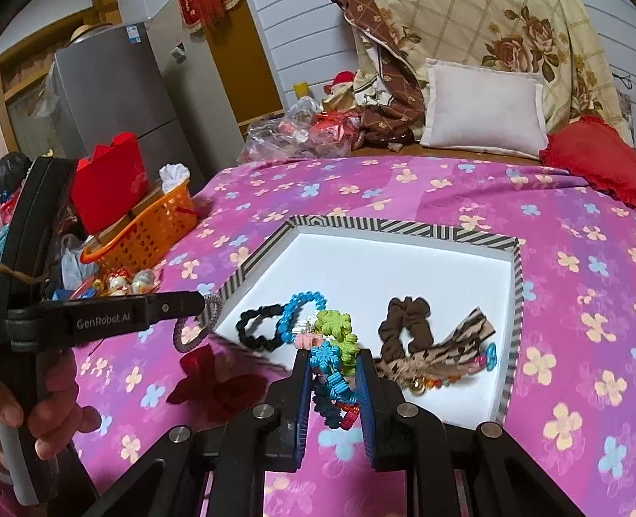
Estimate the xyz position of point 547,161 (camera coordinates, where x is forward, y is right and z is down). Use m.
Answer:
(0.508, 0.595, -0.278)

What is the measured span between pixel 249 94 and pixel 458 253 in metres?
1.344

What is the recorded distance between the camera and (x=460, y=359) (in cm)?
18.3

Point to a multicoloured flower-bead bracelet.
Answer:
(332, 351)

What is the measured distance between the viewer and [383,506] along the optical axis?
0.436ft

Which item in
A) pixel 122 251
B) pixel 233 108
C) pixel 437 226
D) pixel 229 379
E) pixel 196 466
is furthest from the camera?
pixel 233 108

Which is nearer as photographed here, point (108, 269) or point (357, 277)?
point (357, 277)

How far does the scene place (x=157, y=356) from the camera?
0.321m

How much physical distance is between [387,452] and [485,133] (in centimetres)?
85.1

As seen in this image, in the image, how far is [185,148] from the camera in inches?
50.87

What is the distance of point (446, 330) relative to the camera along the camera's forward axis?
0.779 ft

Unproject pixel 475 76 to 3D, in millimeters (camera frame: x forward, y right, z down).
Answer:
(653, 499, -616)

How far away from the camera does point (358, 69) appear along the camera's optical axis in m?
0.920

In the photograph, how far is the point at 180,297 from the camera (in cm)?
18.0

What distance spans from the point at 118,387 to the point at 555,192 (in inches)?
31.84

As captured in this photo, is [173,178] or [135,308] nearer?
[135,308]

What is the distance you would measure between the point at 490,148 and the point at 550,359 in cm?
68.0

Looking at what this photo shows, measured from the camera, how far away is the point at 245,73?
1140 mm
